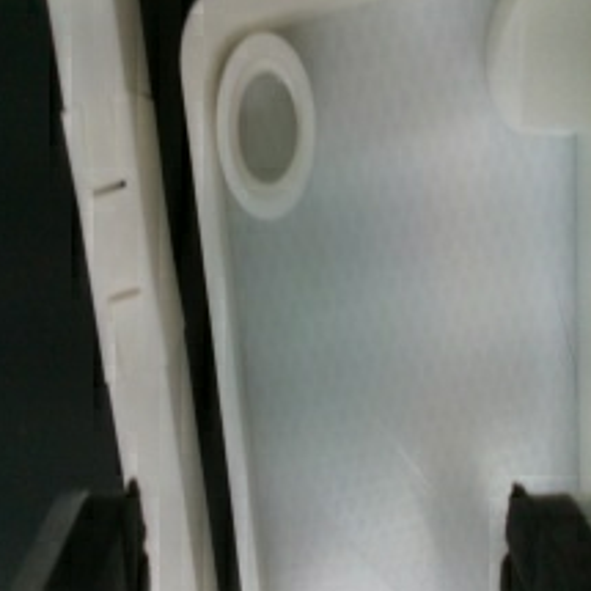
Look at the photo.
Seen from the camera, the spot at pixel (584, 70) lies at a depth of 15.7 cm.
As the crow flies, the spot at pixel (185, 476) to the spot at pixel (556, 56) is 16.2 cm.
Relative to the camera, the spot at pixel (108, 163) sits at a depth of 14.2 cm.
Looking at the spot at pixel (482, 581) and the spot at pixel (185, 476), the camera sits closer to the spot at pixel (185, 476).
The spot at pixel (529, 177) has a depth from the camera of 17.2 cm.
The 3D distance between the spot at pixel (529, 177) and the spot at pixel (584, 70) comes to 2.8 cm.
